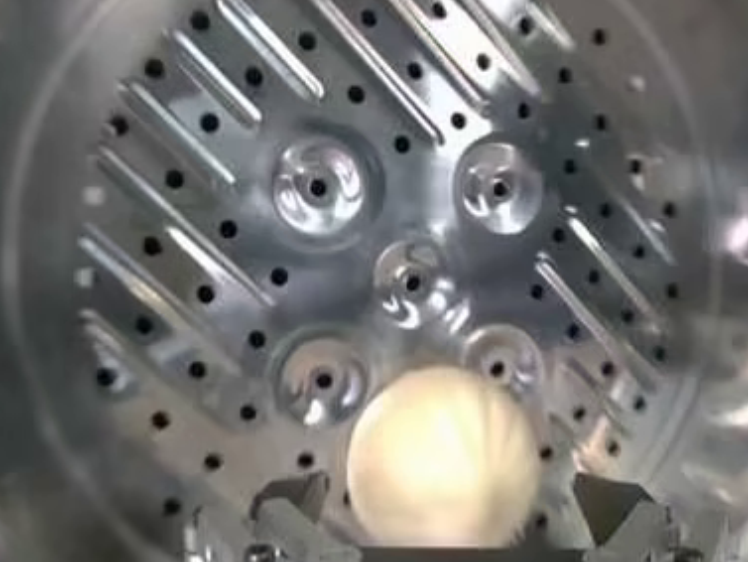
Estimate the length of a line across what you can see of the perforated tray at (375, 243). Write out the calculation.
Actual span ≈ 24.0 cm
Edge pixels: (81, 223), (698, 243)
Apparent span = √((698 - 81)² + (243 - 223)²) = 617 px
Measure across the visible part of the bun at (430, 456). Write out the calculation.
Actual span ≈ 7.2 cm
Edge pixels: (348, 456), (540, 456)
Apparent span = 540 - 348 = 192 px
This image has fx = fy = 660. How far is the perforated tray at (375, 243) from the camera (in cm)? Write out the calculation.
Distance from the camera = focal length · actual span / apparent span = 660 · 24.0 / 617 = 25.7 cm
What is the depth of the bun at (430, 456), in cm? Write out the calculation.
Distance from the camera = focal length · actual span / apparent span = 660 · 7.2 / 192 = 24.8 cm
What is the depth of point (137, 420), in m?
0.233
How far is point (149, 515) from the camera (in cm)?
23.1
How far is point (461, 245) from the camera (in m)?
0.259
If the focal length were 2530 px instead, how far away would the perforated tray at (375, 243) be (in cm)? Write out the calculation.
Distance from the camera = focal length · actual span / apparent span = 2530 · 24.0 / 617 = 98.4 cm
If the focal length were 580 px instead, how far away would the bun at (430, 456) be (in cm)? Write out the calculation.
Distance from the camera = focal length · actual span / apparent span = 580 · 7.2 / 192 = 21.8 cm
